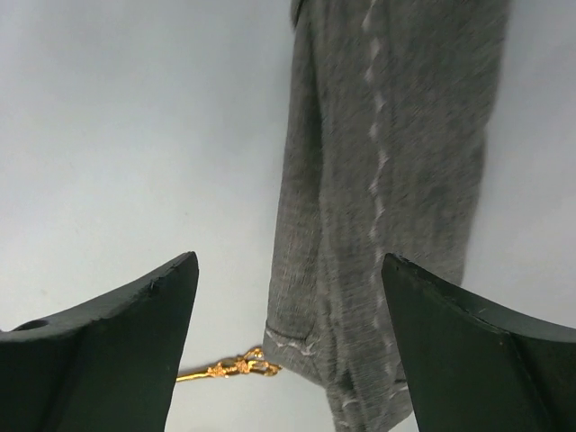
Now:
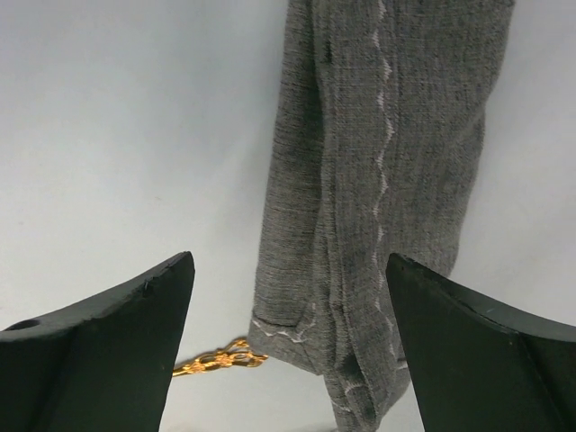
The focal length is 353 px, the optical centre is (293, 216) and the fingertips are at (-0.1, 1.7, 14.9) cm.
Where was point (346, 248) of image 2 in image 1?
[342, 268]
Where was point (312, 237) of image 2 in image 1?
[317, 255]
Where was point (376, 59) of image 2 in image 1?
[369, 94]
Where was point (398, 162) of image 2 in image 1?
[392, 188]
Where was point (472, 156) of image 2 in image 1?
[470, 183]
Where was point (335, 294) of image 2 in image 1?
[334, 310]
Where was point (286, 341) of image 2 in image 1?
[296, 353]
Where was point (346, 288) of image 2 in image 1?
[343, 305]
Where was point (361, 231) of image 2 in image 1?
[358, 252]
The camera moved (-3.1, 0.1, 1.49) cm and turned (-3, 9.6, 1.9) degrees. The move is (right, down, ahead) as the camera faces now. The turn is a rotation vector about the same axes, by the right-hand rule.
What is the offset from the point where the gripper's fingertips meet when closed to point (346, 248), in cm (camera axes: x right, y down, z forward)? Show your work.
In image 1: (342, 268)
Lens distortion: small
Without the rotation = (342, 268) rotated by (3, -9.6, -1.9) degrees = (284, 248)
Disparity in x = 284 - 346 = -62 px
Pixels from centre = 284 - 293 = -9 px
Depth = (focal length * move right - pixels from centre * move ahead) / disparity = (353 * (-3.1) - (-9) * 1.49) / (-62) = (-1094.3 - (-13.41)) / (-62) = -1080.89 / (-62) = 17.4 cm
Right of the camera = (x - centre x) * depth / focal length = (346 - 293) * 17.4 / 353 = 2.6 cm
Down from the camera = (y - centre y) * depth / focal length = (248 - 216) * 17.4 / 353 = 1.6 cm
From the fingertips = (right, down, depth) - fingertips = (2.6, 1.6, 17.4) - (-0.1, 1.7, 14.9) = (2.7, -0.1, 2.5) cm
Between the fingers? no
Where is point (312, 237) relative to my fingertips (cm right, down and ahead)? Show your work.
In image 1: (317, 255)
Lens distortion: small
Without the rotation = (317, 255) rotated by (3, -9.6, -1.9) degrees = (259, 237)
Disparity in x = 259 - 312 = -53 px
Pixels from centre = 259 - 293 = -34 px
Depth = (focal length * move right - pixels from centre * move ahead) / disparity = (353 * (-3.1) - (-34) * 1.49) / (-53) = (-1094.3 - (-50.66)) / (-53) = -1043.64 / (-53) = 19.7 cm
Right of the camera = (x - centre x) * depth / focal length = (312 - 293) * 19.7 / 353 = 1.1 cm
Down from the camera = (y - centre y) * depth / focal length = (237 - 216) * 19.7 / 353 = 1.2 cm
From the fingertips = (right, down, depth) - fingertips = (1.1, 1.2, 19.7) - (-0.1, 1.7, 14.9) = (1.2, -0.5, 4.8) cm
Between the fingers? no
